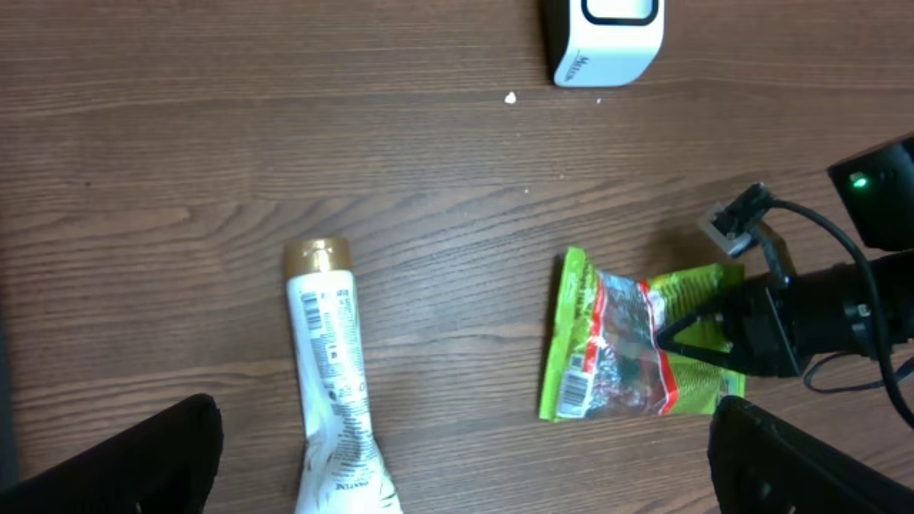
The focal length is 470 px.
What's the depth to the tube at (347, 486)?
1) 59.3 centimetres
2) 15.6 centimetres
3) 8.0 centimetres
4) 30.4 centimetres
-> 4
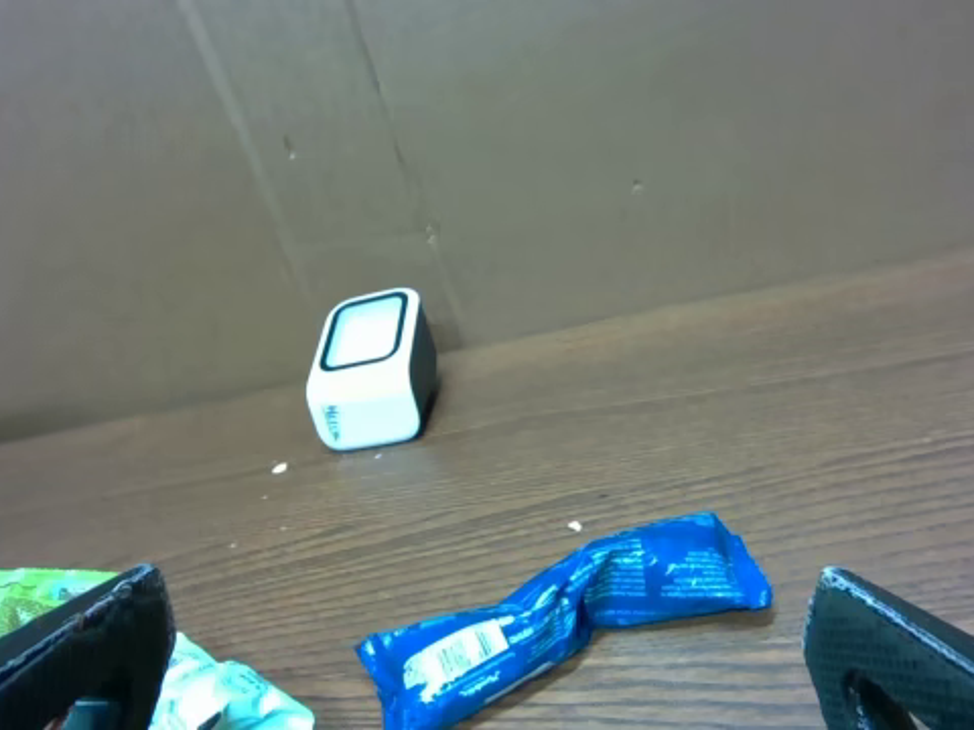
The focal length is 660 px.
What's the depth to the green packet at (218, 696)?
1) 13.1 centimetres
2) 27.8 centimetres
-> 2
